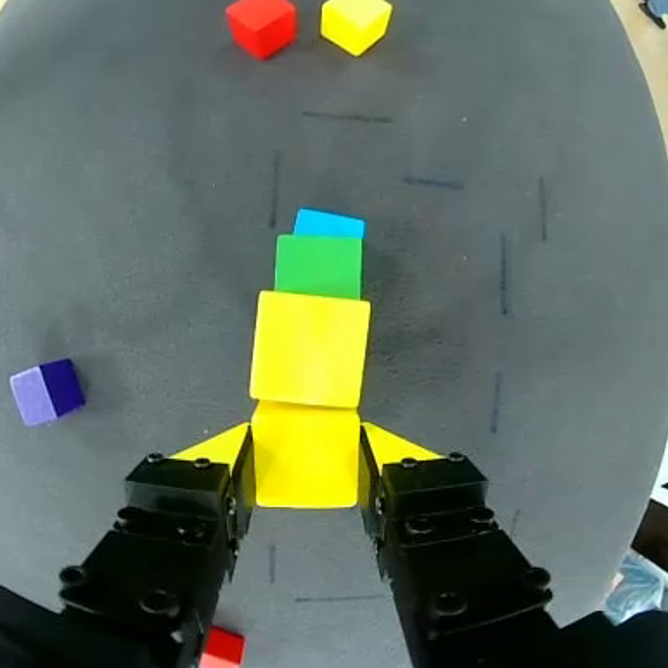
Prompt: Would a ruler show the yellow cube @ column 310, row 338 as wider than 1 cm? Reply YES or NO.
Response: YES

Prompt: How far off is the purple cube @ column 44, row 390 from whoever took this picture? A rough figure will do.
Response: approximately 15 cm

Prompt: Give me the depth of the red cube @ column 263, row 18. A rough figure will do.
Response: approximately 16 cm

